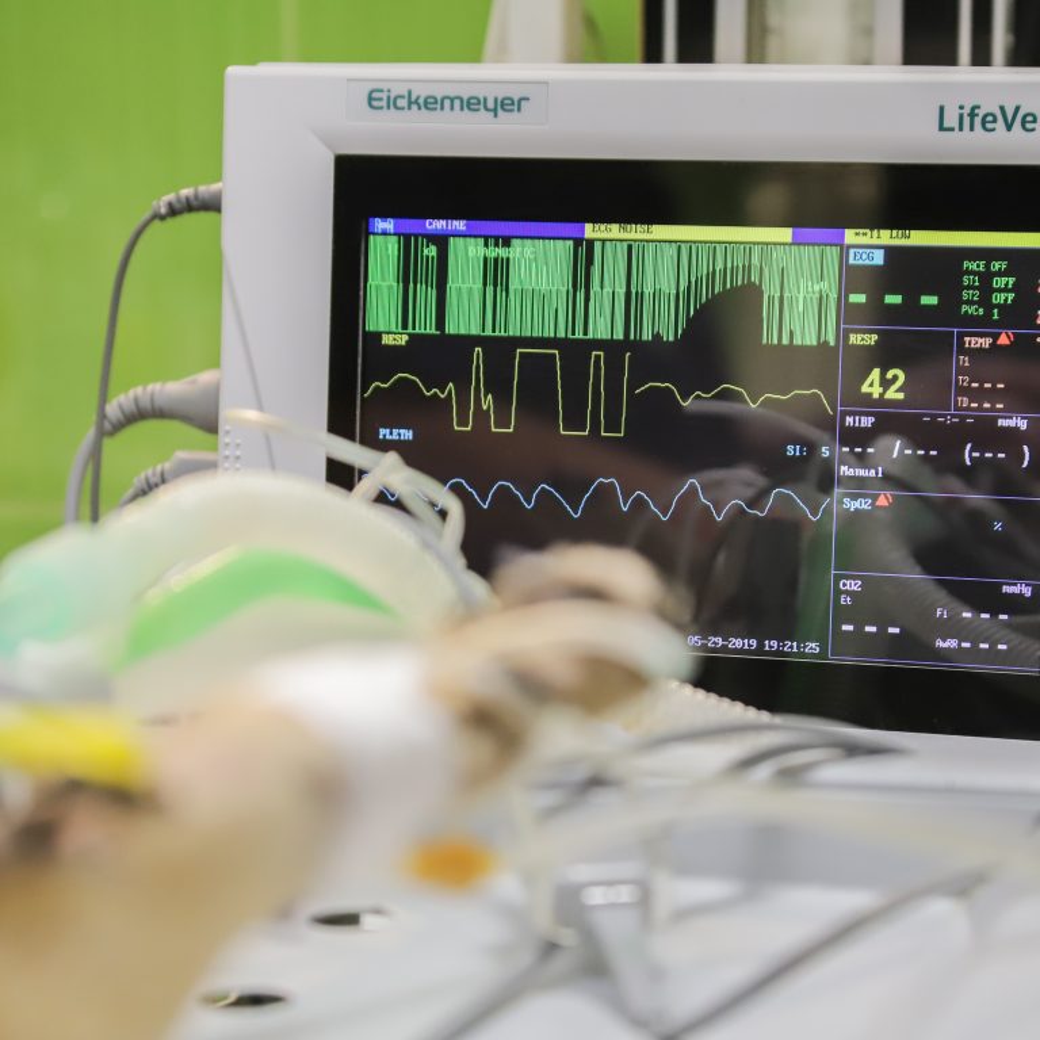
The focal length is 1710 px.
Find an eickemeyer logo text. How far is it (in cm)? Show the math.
Pixel: (446, 102)
Endpoints: (367, 99), (528, 102)
Apparent size = √((528 − 367)² + (102 − 99)²) = 161 px
Real size ≈ 5.3 cm
Depth = focal length × real size / apparent size = 1710 × 5.3 / 161 = 56.3 cm
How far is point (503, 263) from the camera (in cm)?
56.7
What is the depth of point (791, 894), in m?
0.508
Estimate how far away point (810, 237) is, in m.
0.560
